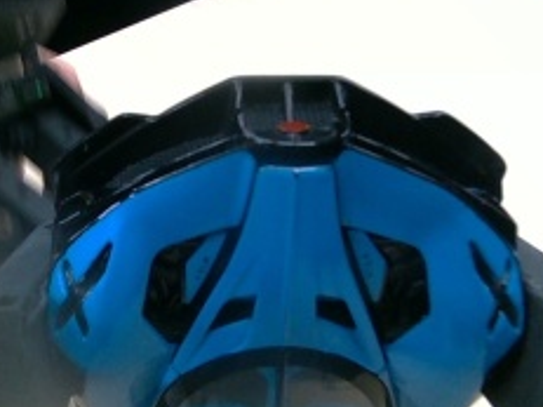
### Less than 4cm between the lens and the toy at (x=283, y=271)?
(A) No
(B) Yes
A

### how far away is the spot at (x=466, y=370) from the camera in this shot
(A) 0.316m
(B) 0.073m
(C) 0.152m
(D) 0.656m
B

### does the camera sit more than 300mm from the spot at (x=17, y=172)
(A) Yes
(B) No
B

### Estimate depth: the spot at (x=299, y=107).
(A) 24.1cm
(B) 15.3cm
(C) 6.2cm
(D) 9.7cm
C

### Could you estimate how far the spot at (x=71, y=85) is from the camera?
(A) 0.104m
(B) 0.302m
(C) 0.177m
C

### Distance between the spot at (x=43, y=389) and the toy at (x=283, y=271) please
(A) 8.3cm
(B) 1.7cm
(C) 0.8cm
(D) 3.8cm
D

